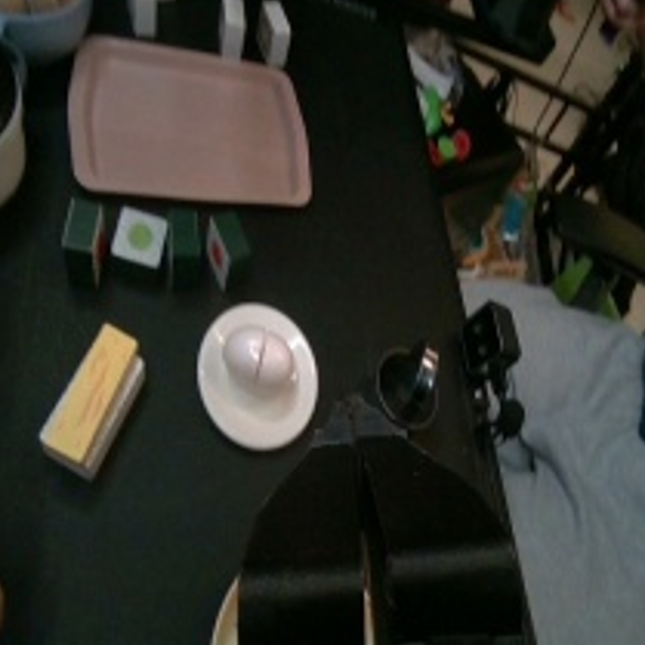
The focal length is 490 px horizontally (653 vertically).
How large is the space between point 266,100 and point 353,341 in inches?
8.90

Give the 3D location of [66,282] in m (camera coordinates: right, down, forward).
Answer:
(-0.193, -0.022, 0.371)

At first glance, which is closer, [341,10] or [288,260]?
[288,260]

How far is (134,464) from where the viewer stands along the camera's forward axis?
1.090 ft

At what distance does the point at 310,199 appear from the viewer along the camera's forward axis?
1.589 ft

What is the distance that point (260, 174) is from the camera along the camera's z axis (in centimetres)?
47.5

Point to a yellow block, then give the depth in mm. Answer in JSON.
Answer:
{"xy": [91, 396], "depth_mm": 314}

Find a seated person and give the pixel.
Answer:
(609, 479)

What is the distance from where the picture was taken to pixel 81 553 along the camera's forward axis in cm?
30.2

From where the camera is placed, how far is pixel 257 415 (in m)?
0.373

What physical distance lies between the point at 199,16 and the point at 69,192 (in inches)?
9.26

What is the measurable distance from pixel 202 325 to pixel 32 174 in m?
0.166

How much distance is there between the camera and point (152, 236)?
0.393 metres

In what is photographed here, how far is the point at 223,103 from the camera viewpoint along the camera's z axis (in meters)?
0.500

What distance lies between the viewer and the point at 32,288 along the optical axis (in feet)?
1.184

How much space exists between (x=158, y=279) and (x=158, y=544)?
15.8 cm

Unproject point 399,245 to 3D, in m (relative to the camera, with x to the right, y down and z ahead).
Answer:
(0.080, -0.059, 0.499)

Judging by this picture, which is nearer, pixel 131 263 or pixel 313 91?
pixel 131 263

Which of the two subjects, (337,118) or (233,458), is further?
(337,118)
